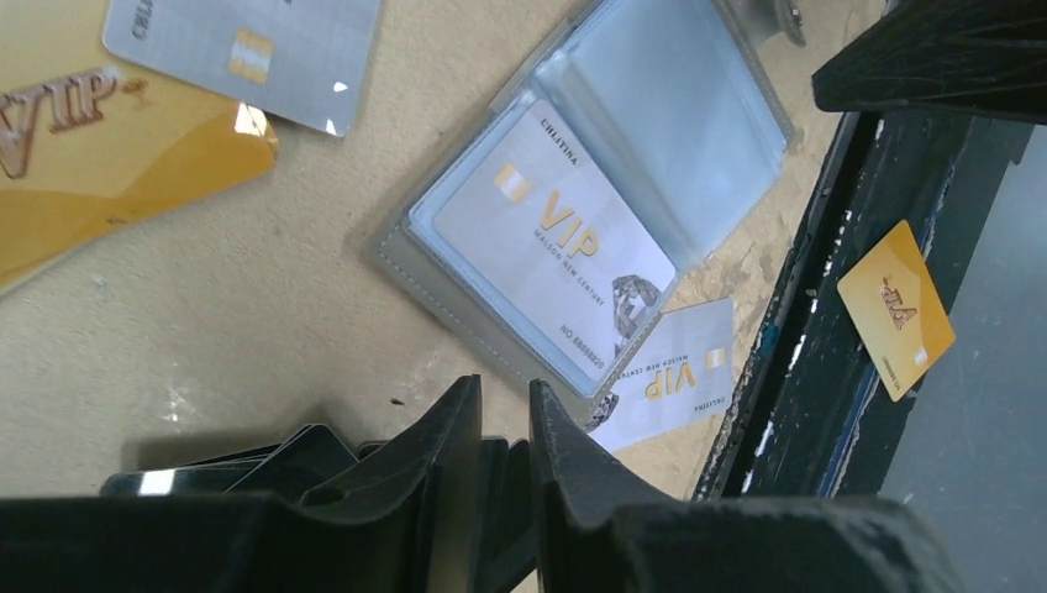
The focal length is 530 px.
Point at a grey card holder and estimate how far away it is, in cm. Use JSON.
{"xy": [613, 166], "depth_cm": 18.1}
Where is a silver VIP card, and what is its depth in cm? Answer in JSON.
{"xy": [274, 52], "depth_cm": 13.1}
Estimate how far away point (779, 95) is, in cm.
22.5
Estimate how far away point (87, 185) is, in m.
0.119
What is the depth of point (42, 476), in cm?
13.7
